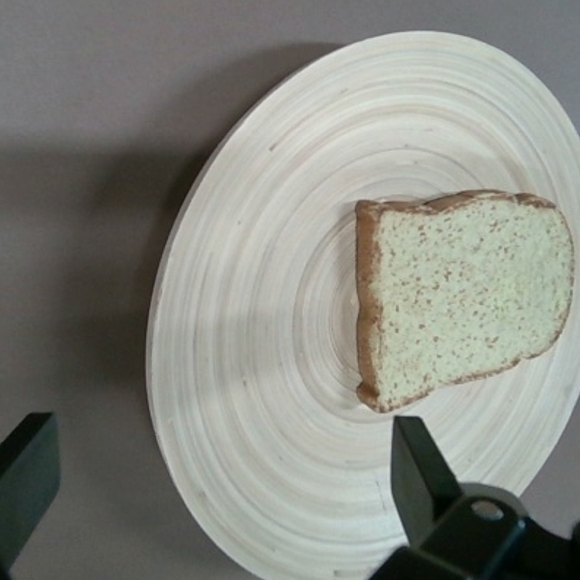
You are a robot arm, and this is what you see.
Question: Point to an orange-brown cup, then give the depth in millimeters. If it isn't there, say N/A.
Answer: N/A

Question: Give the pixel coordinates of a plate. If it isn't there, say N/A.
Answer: (271,361)

